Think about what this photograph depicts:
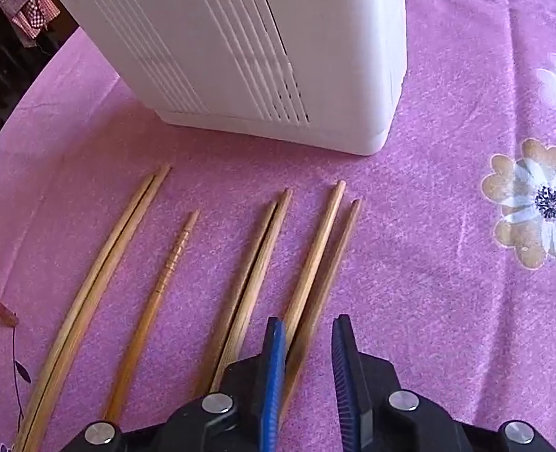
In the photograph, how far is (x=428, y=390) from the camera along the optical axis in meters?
0.119

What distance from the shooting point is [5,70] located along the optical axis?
1.429m

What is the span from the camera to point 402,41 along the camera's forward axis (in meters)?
0.140

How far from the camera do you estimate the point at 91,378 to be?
0.159 meters

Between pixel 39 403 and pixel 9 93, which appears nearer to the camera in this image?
pixel 39 403

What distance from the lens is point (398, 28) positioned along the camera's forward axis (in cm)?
12.7

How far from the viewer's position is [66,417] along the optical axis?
0.153 metres

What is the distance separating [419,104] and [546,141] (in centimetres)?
6.7

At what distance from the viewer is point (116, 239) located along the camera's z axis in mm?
187

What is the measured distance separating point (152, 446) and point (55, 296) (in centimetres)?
15.2

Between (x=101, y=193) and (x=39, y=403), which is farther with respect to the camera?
(x=101, y=193)

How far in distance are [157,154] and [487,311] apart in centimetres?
18.3

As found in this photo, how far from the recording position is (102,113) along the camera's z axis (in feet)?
0.801

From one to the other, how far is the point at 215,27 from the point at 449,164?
0.369 ft

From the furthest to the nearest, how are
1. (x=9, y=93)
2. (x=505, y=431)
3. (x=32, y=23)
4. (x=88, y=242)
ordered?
(x=9, y=93), (x=32, y=23), (x=88, y=242), (x=505, y=431)

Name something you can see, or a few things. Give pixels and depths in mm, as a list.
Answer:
- holder (244, 6): 106 mm
- pink flowered cloth (551, 203): 132 mm

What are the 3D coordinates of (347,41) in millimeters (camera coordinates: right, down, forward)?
(21, -57, 106)

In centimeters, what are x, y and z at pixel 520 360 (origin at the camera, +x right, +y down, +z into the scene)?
(8.8, 4.9, 11.2)
